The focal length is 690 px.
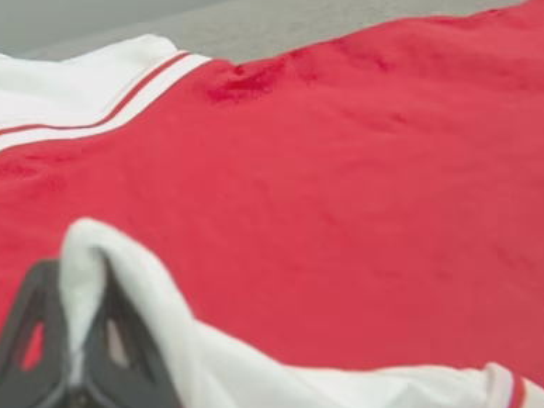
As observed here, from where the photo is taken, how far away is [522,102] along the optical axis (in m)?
0.329

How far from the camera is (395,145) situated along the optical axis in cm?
29.3

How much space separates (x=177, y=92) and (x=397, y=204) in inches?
3.82

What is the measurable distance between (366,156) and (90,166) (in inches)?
4.14

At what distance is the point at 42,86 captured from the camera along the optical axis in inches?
11.60

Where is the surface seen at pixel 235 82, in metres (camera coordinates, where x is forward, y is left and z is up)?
(0.304, 0.016, 0.052)

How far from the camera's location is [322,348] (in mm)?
212

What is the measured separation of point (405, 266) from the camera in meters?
0.243

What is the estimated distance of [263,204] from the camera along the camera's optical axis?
0.257 metres

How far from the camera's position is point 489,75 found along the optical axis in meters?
0.340

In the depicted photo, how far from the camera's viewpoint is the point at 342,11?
407 millimetres

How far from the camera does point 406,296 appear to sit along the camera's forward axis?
23.4 cm

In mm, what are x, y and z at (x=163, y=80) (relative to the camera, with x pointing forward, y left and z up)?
(298, 45, 53)

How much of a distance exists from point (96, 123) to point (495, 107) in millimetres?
164

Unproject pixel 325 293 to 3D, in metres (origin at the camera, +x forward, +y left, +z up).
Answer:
(0.229, -0.016, -0.028)
